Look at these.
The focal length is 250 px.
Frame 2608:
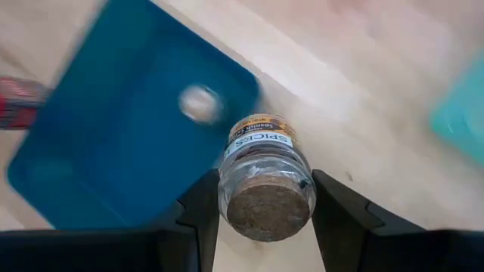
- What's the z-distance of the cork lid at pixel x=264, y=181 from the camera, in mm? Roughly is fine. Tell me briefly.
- From the viewpoint of this photo, the cork lid at pixel x=264, y=181 is 85 millimetres away.
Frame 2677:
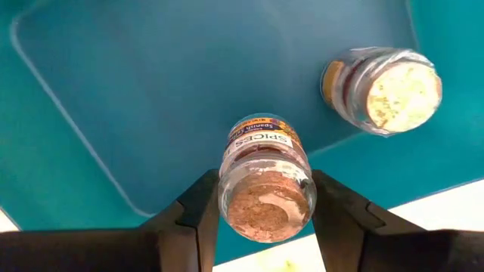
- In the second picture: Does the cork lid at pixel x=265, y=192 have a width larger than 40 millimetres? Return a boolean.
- false
